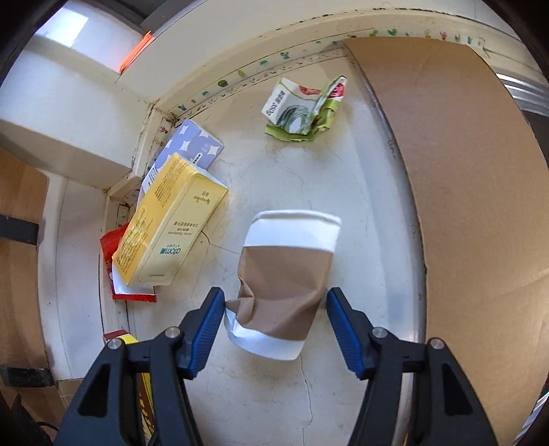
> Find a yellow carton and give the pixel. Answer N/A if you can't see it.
(x=168, y=226)
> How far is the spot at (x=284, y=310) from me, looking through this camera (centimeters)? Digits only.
9.8
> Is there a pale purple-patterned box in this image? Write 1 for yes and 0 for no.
1
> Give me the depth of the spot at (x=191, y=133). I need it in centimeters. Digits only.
15.0
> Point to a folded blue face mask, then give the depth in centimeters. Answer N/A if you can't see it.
N/A
